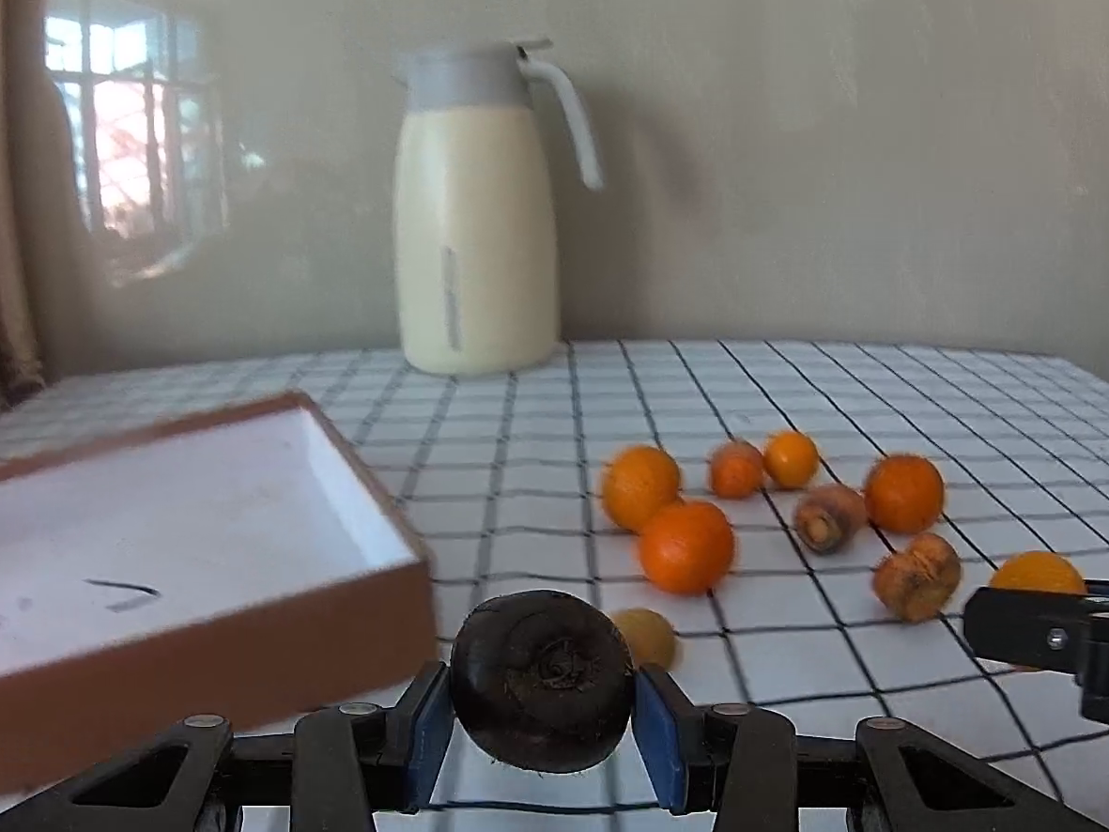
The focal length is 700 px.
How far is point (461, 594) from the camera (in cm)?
28.5
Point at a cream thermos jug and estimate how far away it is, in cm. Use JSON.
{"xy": [474, 210], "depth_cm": 50.1}
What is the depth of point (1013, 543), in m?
0.30
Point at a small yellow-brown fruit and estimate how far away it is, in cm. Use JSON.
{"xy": [917, 579], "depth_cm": 23.8}
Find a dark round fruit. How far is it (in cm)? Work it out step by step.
Location: (542, 668)
Endpoints: (542, 590), (542, 771)
Size in the image = 771 - 590 = 181 px
Real size: about 3.9 cm
Depth = focal length * real size / size in the image = 700 * 3.9 / 181 = 15.1 cm
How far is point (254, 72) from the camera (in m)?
0.56
